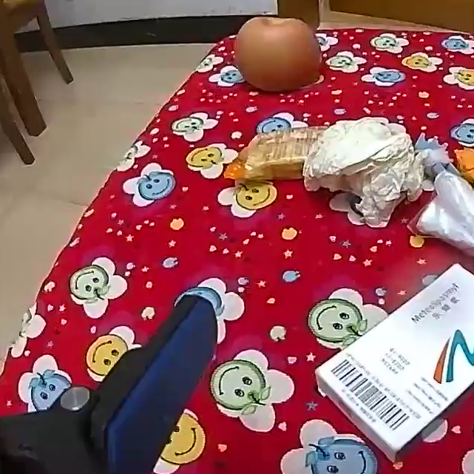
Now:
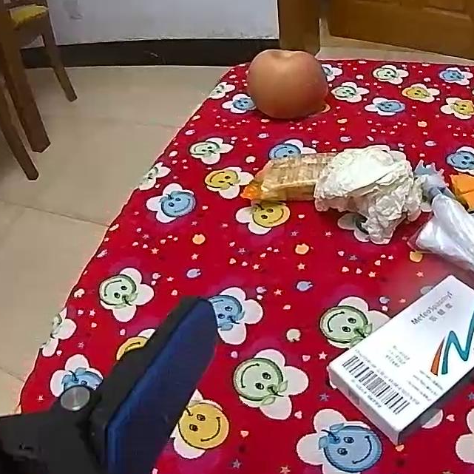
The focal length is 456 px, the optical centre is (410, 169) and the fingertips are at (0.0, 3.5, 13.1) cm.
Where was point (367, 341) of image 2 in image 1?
[362, 342]
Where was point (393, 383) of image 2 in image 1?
[390, 393]
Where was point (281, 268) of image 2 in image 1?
[266, 256]
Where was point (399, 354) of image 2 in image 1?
[398, 358]
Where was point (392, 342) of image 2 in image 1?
[389, 345]
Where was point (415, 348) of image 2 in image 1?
[415, 351]
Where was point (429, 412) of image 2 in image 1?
[431, 426]
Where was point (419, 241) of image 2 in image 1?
[421, 224]
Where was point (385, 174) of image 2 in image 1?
[382, 148]
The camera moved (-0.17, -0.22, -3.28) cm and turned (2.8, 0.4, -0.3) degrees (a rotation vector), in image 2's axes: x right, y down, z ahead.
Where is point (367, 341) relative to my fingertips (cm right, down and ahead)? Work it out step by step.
Match in image 1: (362, 342)
Lens distortion: large, but it mostly cancels out here
Corrected for the turn = (362, 342) rotated by (-2.8, -0.4, 0.3) degrees = (357, 368)
Shift in y = 368 - 341 = 27 px
Pixels from centre = 368 - 169 = 199 px
Depth = (focal length × move down - pixels from centre × move ahead) / shift = (456 × (-0.22) - 199 × (-3.28)) / 27 = (-100.32 - (-652.72)) / 27 = 552.4 / 27 = 20.5 cm
Right of the camera ≈ -2.0 cm
Down from the camera ≈ 8.2 cm
From the fingertips = (right, down, depth) - fingertips = (-2.0, 8.2, 20.5) - (0.0, 3.5, 13.1) = (-2.0, 4.7, 7.4) cm
If I closed now, would that point be between the fingertips? no
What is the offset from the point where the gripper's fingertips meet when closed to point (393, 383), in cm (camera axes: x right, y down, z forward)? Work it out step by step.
Match in image 1: (390, 393)
Lens distortion: large, but it mostly cancels out here
Corrected for the turn = (390, 393) rotated by (-2.8, -0.4, 0.3) degrees = (385, 421)
Shift in y = 421 - 383 = 38 px
Pixels from centre = 421 - 169 = 252 px
Depth = (focal length × move down - pixels from centre × move ahead) / shift = (456 × (-0.22) - 252 × (-3.28)) / 38 = (-100.32 - (-826.56)) / 38 = 726.24 / 38 = 19.1 cm
Right of the camera ≈ -0.8 cm
Down from the camera ≈ 9.7 cm
From the fingertips = (right, down, depth) - fingertips = (-0.8, 9.7, 19.1) - (0.0, 3.5, 13.1) = (-0.8, 6.2, 6.0) cm
If I closed now, would that point be between the fingertips? no
